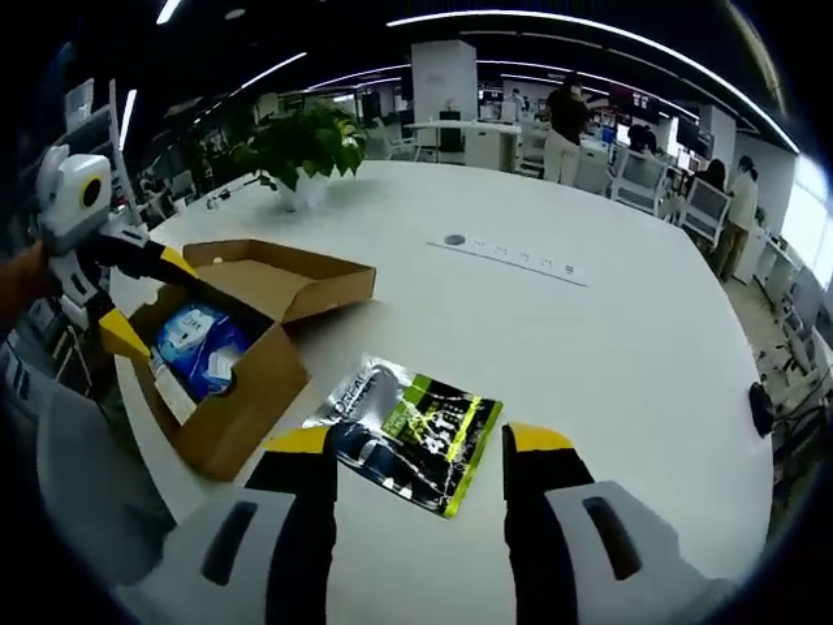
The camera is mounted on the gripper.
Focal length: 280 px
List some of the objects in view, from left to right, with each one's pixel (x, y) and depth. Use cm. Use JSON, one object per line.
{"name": "blue plastic package", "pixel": [199, 343], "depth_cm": 26.1}
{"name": "brown cardboard box", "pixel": [263, 287], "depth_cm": 32.3}
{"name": "green potted plant", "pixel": [292, 155], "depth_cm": 53.2}
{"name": "white office chair", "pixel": [396, 149], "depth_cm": 267.8}
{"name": "black green snack pouch", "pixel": [421, 438], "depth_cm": 22.9}
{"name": "white desk", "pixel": [488, 145], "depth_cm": 256.2}
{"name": "white office chair", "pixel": [534, 134], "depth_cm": 227.5}

